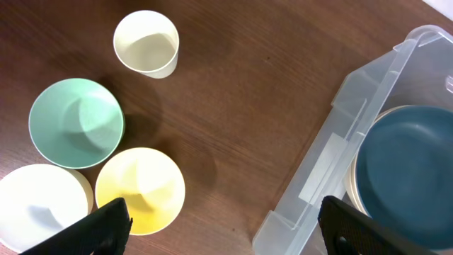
If grasping right here misses the green cup, was the gripper too far to the right or left in the camera view?
[A] right
[B] left
A

Seen from the wrist camera, should the robot steer its gripper right or left to retreat from the green cup?
[A] left
[B] right
B

